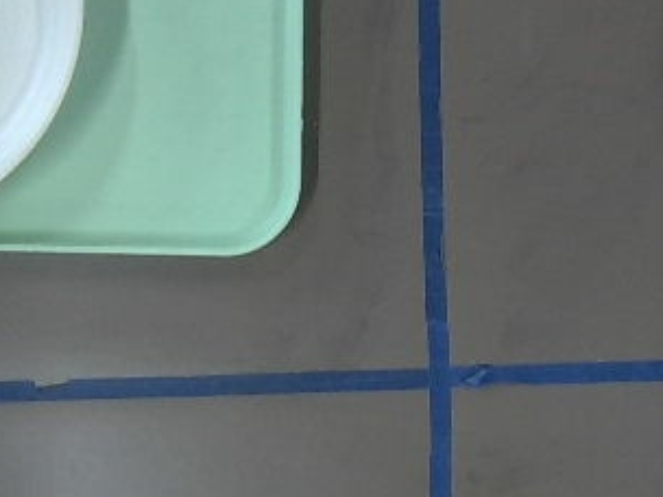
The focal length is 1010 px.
i need the depth for the spot at pixel column 624, row 467
474 mm.
i need the depth for the spot at pixel column 369, row 367
476 mm.
i need the depth for the spot at pixel column 555, row 35
473 mm.
i need the depth for the spot at pixel column 594, row 101
473 mm.
i need the depth for the spot at pixel column 631, row 393
474 mm.
i need the depth for the spot at pixel column 62, row 423
479 mm.
